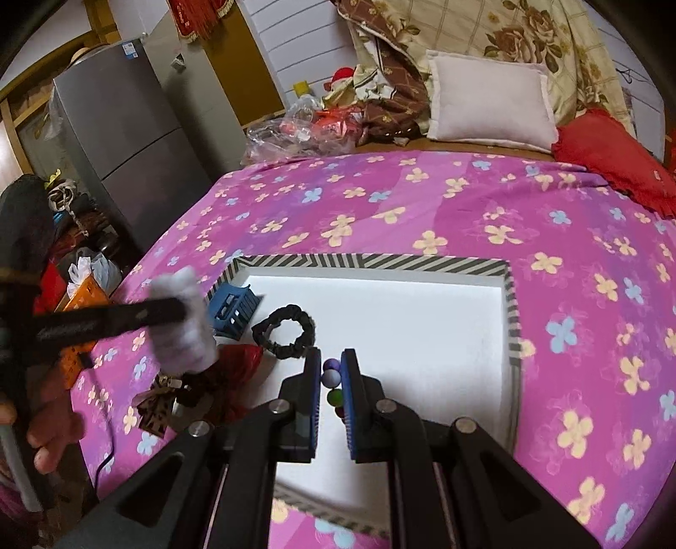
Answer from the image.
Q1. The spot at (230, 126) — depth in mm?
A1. 1240

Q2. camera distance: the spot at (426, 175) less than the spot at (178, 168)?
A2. yes

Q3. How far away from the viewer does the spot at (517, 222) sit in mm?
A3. 263

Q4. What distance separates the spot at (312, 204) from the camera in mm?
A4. 458

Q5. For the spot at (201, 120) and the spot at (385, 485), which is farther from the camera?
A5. spot at (201, 120)

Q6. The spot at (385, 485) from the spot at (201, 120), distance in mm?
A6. 1872

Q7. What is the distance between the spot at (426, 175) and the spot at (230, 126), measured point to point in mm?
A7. 1362

